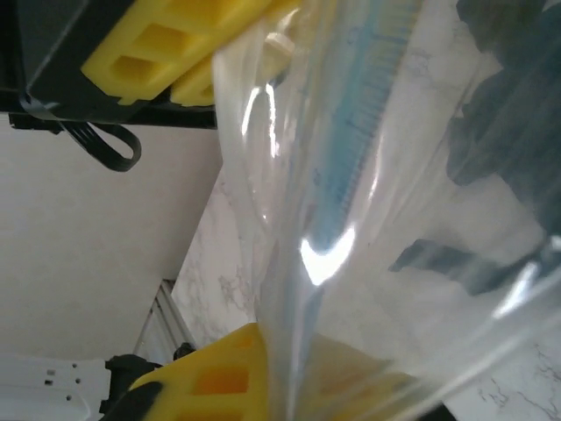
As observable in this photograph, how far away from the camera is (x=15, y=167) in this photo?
0.523 metres

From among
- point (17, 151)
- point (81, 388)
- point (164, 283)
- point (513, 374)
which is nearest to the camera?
point (513, 374)

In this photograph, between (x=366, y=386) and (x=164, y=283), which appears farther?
(x=164, y=283)

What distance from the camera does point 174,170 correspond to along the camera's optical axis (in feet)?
2.089

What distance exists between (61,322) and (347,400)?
766 mm

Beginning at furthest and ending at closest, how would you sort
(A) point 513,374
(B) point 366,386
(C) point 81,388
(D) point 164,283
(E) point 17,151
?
(D) point 164,283 > (E) point 17,151 > (C) point 81,388 > (A) point 513,374 > (B) point 366,386

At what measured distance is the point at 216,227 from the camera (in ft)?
2.011

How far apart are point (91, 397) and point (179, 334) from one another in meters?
0.236

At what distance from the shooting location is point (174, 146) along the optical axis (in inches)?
24.31

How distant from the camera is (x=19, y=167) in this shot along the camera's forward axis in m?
0.525

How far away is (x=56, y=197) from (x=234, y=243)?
309 millimetres

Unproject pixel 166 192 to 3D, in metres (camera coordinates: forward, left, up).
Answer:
(0.647, 0.218, 0.033)

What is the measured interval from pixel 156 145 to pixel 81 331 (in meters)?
0.413

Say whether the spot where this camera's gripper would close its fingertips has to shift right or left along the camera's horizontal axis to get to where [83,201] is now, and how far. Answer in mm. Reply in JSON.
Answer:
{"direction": "left", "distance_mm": 343}

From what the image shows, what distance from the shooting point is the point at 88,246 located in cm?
62.2

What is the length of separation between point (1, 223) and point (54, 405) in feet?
1.135

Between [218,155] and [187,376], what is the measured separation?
62.2 cm

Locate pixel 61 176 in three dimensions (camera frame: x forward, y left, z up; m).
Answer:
(0.555, 0.360, 0.055)

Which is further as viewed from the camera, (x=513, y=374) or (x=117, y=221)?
(x=117, y=221)

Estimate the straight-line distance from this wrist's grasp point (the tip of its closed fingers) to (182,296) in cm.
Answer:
60.3

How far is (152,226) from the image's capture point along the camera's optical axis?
2.170 ft

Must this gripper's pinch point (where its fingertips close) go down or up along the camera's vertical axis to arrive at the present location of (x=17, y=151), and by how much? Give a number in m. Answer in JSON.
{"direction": "up", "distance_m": 0.125}

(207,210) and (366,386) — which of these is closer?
(366,386)

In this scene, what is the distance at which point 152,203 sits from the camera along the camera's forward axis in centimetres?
64.2

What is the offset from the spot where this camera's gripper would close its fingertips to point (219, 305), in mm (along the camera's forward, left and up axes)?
(438, 98, -113)

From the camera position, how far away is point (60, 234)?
1.936ft

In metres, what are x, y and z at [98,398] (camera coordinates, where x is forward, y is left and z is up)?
(0.376, 0.204, -0.209)
